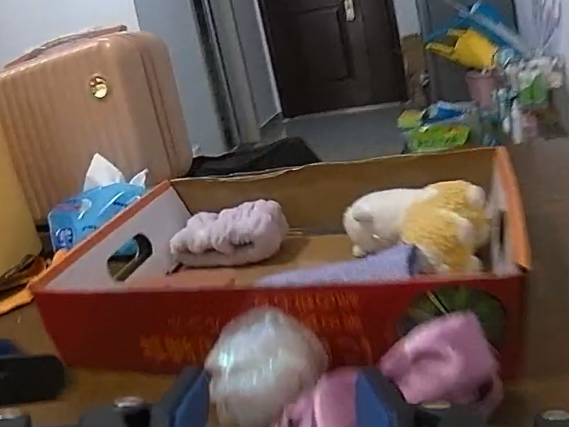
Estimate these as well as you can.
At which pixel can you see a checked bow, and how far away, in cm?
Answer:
No checked bow in view
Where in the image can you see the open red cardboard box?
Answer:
[108, 327]
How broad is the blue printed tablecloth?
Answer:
Blue printed tablecloth not found
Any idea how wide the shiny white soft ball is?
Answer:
6.6 centimeters
